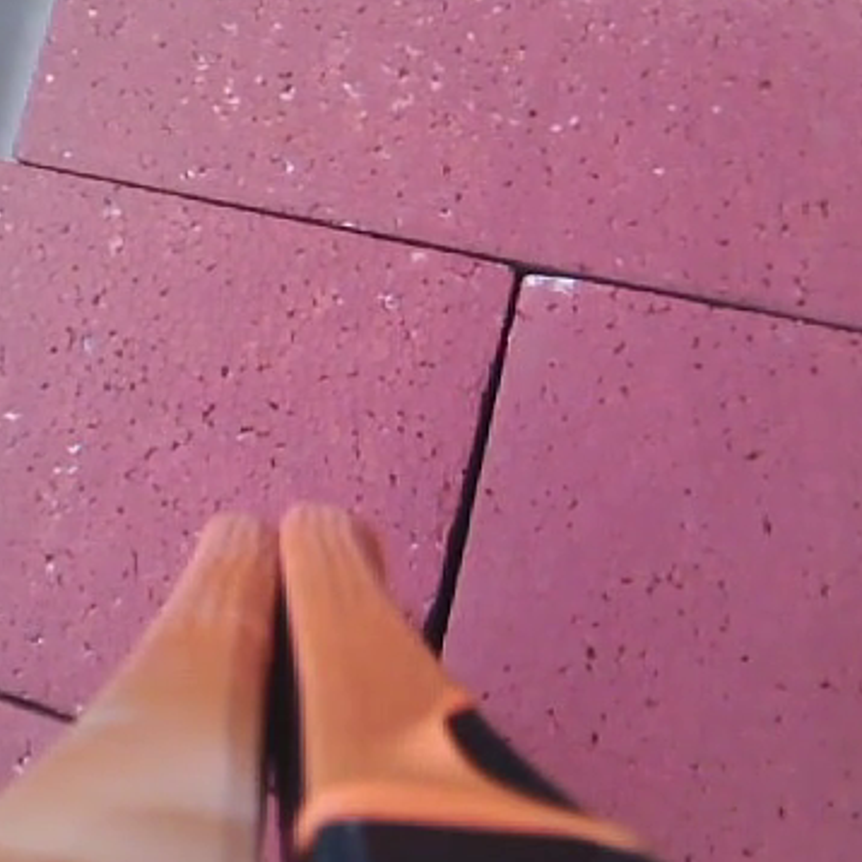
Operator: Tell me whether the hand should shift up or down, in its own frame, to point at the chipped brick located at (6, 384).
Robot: down
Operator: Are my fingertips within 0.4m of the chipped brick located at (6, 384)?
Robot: yes
